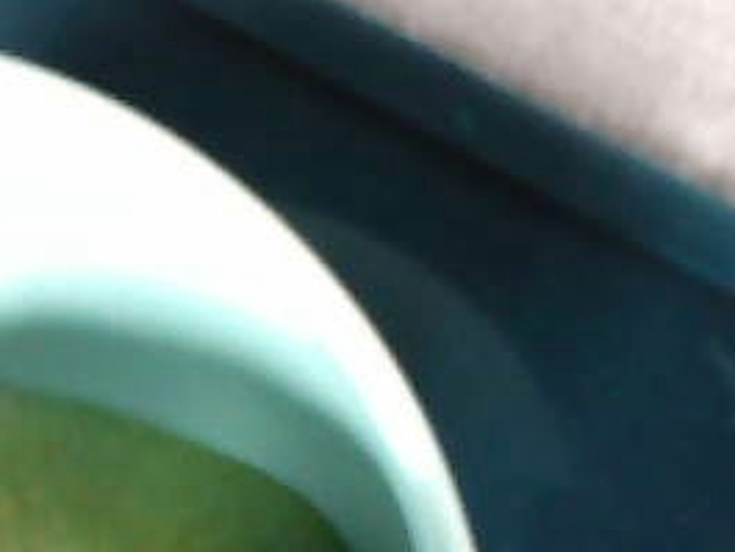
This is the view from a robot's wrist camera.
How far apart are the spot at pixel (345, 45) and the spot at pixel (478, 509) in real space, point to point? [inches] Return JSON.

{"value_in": 2.4}

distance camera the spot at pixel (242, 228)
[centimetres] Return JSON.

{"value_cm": 10.6}

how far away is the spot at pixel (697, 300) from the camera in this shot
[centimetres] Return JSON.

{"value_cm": 15.1}

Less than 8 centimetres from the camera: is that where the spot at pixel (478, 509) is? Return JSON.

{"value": false}

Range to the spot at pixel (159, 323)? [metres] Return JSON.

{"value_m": 0.138}

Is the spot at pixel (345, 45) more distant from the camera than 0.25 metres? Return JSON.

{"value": false}

